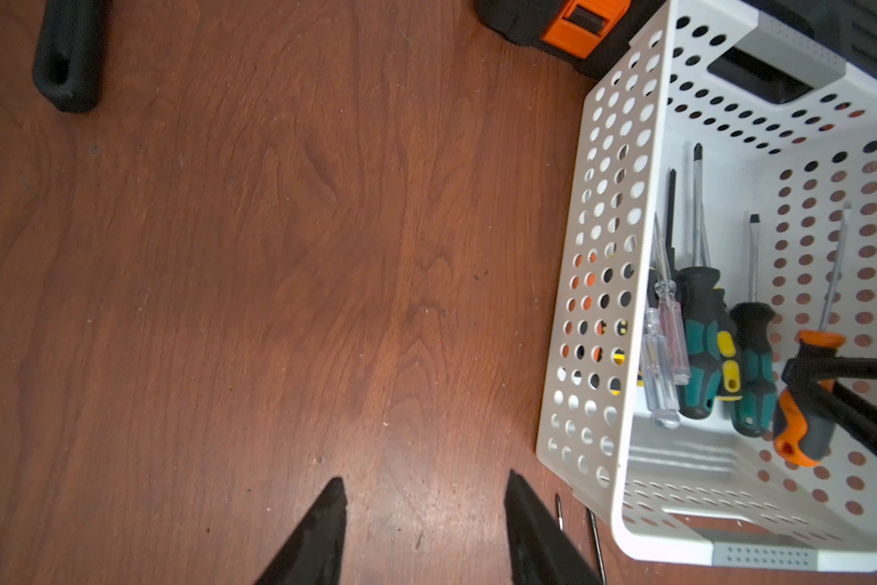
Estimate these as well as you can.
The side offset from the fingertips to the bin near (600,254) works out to 111 millimetres right.
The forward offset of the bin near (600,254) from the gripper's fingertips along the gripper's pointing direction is 134 millimetres.
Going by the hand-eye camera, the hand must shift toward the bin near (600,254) up.
